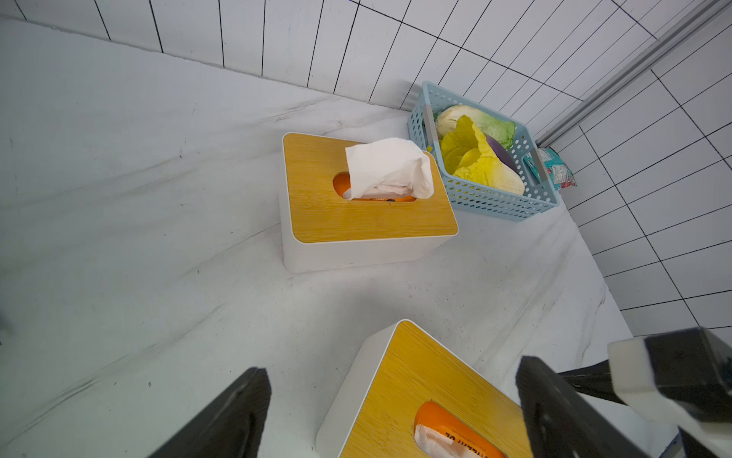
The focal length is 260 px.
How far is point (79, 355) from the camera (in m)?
0.216
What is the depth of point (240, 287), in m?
0.287
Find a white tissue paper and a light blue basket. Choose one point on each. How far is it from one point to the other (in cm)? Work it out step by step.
White tissue paper: at (390, 170), depth ≈ 26.1 cm
Light blue basket: at (471, 196), depth ≈ 45.1 cm
Gap in the image plane ≈ 15.0 cm
Depth gap = 45.1 − 26.1 = 19.0 cm
Total distance = √(gap in the image plane² + depth gap²) = √(15.0² + 19.0²) = 24.2 cm
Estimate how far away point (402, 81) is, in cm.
52.8
